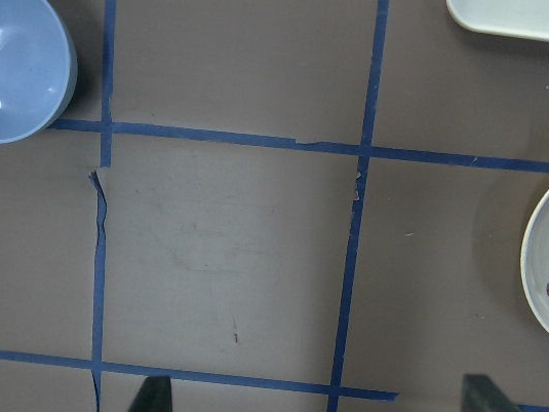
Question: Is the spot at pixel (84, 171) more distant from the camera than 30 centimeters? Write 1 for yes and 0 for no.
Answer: 1

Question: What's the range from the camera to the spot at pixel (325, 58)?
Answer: Approximately 42.7 centimeters.

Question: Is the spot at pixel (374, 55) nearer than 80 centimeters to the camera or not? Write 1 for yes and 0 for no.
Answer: 1

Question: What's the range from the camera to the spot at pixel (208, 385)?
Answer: Approximately 47.3 centimeters.

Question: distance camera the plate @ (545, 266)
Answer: Looks like 44.0 centimeters.

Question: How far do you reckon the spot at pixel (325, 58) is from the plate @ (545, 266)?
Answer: ~27.9 centimeters

